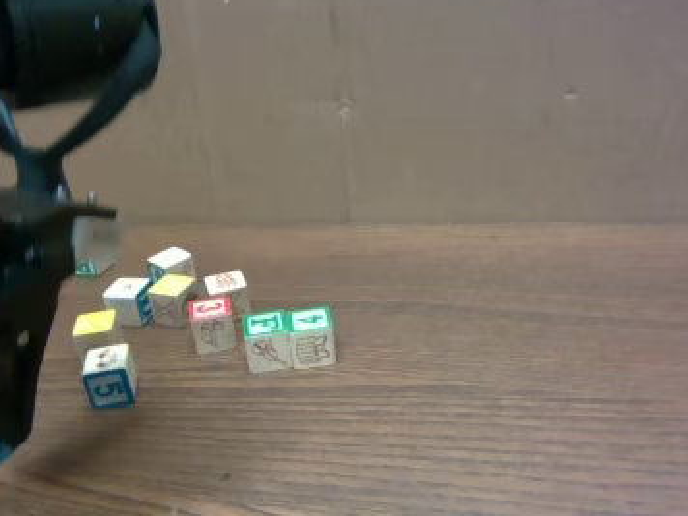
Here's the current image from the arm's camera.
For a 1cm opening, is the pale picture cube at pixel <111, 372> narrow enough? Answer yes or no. No
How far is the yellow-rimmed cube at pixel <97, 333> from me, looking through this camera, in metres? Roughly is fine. 0.46m
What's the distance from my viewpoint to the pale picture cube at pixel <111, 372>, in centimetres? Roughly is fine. 42cm
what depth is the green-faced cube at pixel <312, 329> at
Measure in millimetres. 419mm
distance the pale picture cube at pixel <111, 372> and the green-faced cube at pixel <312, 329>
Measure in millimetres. 136mm
